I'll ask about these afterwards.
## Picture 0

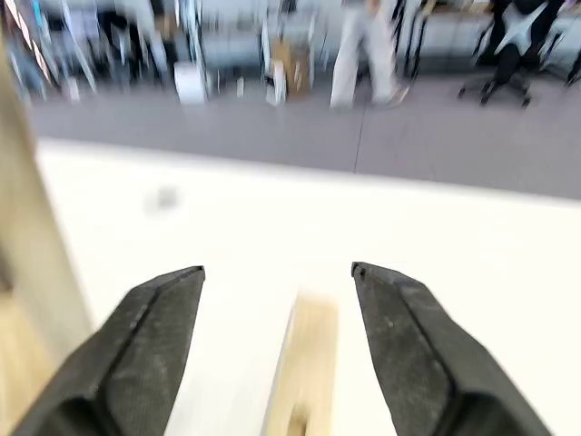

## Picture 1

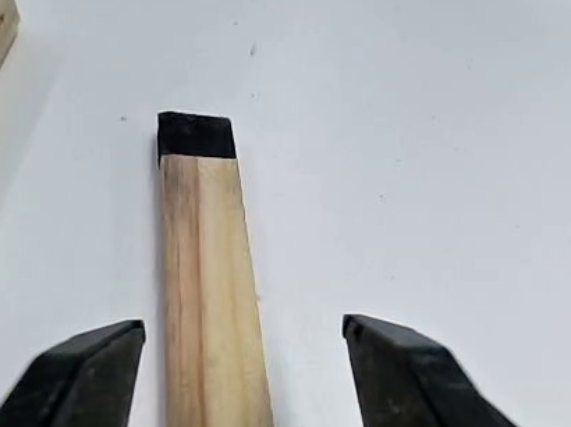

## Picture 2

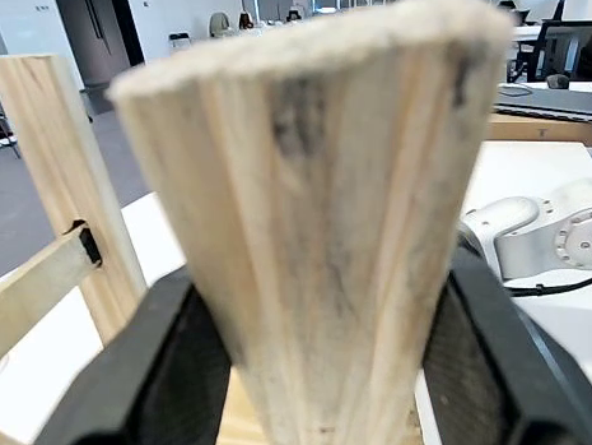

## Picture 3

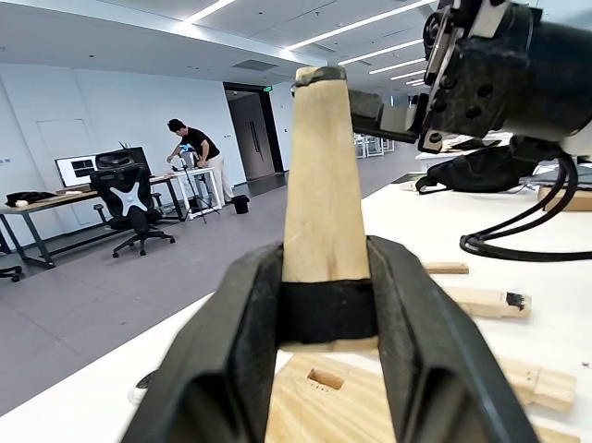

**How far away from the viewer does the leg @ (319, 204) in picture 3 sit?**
98 mm

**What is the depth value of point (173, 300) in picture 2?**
66 mm

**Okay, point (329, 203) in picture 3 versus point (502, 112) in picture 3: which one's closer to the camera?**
point (329, 203) in picture 3

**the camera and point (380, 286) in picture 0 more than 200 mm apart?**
no

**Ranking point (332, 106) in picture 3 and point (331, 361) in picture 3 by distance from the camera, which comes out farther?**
point (331, 361) in picture 3

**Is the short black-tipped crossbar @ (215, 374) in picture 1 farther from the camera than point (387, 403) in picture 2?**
yes

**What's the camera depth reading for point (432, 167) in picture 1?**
201 mm

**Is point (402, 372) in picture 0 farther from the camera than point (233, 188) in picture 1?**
no

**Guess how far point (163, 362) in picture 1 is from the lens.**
121 mm

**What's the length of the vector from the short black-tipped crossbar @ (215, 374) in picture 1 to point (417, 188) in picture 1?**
124 mm

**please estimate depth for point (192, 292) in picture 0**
91 mm

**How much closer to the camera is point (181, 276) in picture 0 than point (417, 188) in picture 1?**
105 mm

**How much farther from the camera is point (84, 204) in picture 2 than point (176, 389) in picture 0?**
108 mm

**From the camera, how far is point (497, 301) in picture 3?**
312 mm

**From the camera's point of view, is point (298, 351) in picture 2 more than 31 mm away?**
yes

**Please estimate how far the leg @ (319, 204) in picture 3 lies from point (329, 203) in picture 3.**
3 mm

